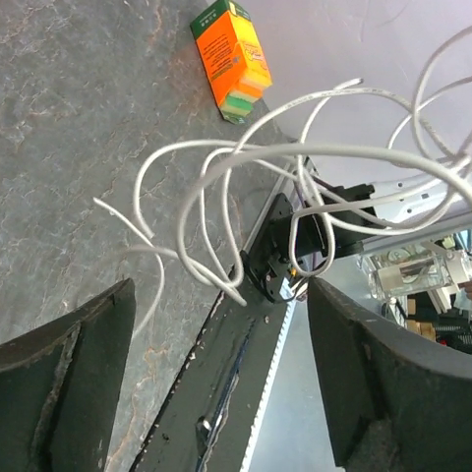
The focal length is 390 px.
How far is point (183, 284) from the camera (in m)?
0.398
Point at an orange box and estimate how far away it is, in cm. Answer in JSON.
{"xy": [232, 57], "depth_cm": 54.2}
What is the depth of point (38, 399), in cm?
7.2
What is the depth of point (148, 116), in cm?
43.6
